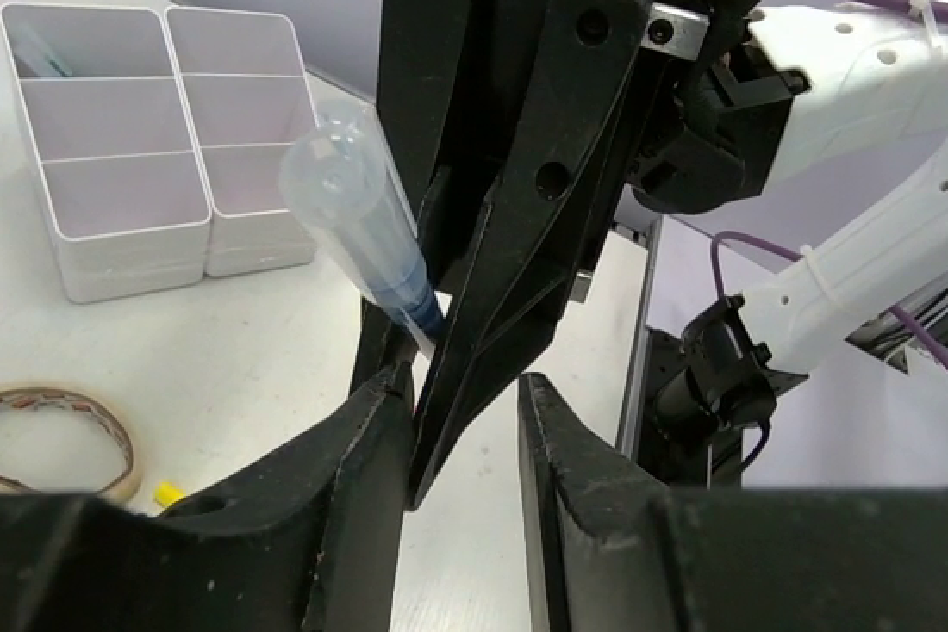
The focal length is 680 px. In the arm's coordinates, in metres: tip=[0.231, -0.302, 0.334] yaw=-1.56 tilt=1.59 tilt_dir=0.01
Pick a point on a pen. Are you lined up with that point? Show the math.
Pen: pixel (352, 217)
Going straight down, the gripper lands at: (466, 385)
Error right in the image ≈ -0.036 m
Error up in the image ≈ -0.023 m, after correcting for the viewing angle (in raw pixels, the point is above the landing spot)
Image right, in the arm's axes = (cos(yaw), sin(yaw)) = (cos(-1.56), sin(-1.56)) = (0.011, -1.000)
Image up, in the arm's axes = (-sin(yaw), cos(yaw)) = (1.000, 0.011)
Move = error right · image right + error up · image up = -0.036 · (0.011, -1.000) + (-0.023) · (1.000, 0.011) = (-0.023, 0.036) m
Target = tip + move = (0.231, -0.302) + (-0.023, 0.036) = (0.208, -0.266) m
Distance to move = √((-0.023)² + 0.036²) = 0.043 m
Lined up (within 0.02 m)? 0.043 ≥ 0.02, so no
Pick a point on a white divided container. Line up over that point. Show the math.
White divided container: pixel (135, 264)
Going straight down, the gripper lands at: (466, 385)
Error right in the image ≈ -0.140 m
Error up in the image ≈ 0.236 m
Image right, in the arm's axes = (cos(yaw), sin(yaw)) = (cos(-1.56), sin(-1.56)) = (0.011, -1.000)
Image up, in the arm's axes = (-sin(yaw), cos(yaw)) = (1.000, 0.011)
Move = error right · image right + error up · image up = -0.140 · (0.011, -1.000) + 0.236 · (1.000, 0.011) = (0.234, 0.143) m
Target = tip + move = (0.231, -0.302) + (0.234, 0.143) = (0.465, -0.159) m
Distance to move = √(0.234² + 0.143²) = 0.274 m
Lined up already (within 0.02 m)? 0.274 ≥ 0.02, so no
